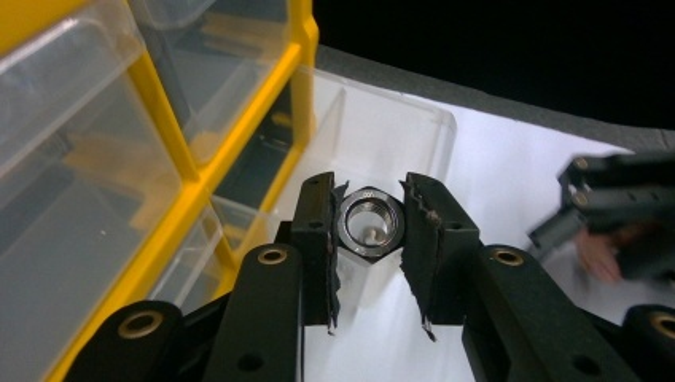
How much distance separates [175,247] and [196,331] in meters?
0.093

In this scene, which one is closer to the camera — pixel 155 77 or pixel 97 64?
pixel 97 64

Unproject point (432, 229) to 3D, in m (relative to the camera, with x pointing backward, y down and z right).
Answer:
(-0.077, 0.009, 0.021)

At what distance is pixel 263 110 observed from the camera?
19.8 cm

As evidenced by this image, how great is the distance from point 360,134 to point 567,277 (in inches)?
7.80

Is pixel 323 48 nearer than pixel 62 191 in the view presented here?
No

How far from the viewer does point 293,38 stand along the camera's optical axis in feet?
0.734

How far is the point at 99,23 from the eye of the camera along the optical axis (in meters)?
0.086

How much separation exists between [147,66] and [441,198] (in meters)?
0.097

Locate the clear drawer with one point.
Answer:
[374, 144]

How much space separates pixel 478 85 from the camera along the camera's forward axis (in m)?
1.184

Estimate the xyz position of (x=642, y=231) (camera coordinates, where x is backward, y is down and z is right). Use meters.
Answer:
(-0.222, 0.026, 0.197)

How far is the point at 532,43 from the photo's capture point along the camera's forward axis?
1.031 metres

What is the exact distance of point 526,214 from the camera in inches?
11.97

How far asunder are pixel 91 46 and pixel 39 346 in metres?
0.089

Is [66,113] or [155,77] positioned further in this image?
[155,77]

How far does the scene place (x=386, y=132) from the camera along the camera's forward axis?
255 millimetres

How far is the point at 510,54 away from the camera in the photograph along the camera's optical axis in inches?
42.35
